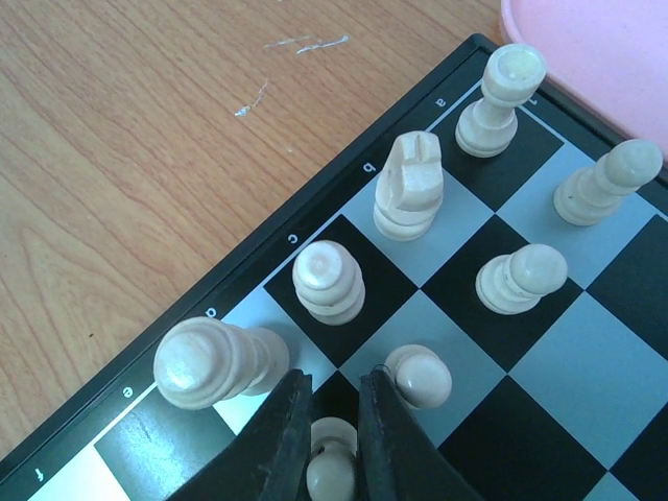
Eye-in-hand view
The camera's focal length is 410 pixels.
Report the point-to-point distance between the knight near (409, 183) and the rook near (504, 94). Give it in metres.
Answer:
0.037 m.
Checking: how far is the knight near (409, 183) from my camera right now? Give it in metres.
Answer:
0.085 m.
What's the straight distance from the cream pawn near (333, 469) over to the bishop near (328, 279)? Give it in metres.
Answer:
0.039 m.
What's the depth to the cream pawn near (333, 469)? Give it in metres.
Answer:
0.082 m.
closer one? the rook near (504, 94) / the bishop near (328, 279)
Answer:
The bishop.
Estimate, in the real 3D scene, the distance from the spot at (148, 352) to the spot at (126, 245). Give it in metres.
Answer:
0.046 m.
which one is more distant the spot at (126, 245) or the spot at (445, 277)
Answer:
The spot at (126, 245).
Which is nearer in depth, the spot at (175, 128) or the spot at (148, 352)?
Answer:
The spot at (148, 352).
